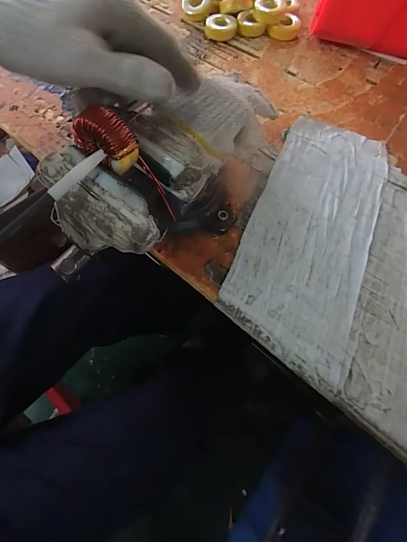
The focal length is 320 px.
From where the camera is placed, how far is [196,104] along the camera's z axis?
269 millimetres

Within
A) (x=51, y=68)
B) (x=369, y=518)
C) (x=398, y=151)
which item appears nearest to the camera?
(x=51, y=68)

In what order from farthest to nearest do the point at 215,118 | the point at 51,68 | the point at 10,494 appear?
the point at 10,494 > the point at 215,118 > the point at 51,68

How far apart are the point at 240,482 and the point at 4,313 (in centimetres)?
81.6

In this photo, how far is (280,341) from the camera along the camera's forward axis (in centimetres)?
32.8

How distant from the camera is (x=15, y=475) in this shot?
376 mm

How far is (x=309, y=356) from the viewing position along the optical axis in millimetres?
326

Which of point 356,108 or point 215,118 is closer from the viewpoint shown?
point 215,118

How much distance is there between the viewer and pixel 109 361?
41.90 inches

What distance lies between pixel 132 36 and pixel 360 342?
1.055 feet

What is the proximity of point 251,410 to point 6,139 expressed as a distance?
1090mm

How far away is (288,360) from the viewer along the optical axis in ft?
1.070

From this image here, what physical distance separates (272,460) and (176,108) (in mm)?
918

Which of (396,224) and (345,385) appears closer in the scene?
(345,385)

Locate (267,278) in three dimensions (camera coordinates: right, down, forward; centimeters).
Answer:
(6.0, 0.1, 34.6)

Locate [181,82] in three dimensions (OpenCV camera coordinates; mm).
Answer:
(-18, -160, 248)

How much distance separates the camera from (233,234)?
1.176 ft

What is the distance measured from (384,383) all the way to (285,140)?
0.893ft

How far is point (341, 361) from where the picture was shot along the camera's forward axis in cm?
32.8

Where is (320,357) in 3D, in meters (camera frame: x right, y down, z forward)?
(0.098, 0.069, 0.327)

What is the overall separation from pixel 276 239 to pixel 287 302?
2.60 inches

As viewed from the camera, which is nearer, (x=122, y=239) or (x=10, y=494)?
(x=122, y=239)

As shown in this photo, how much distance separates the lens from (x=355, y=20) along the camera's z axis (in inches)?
17.58
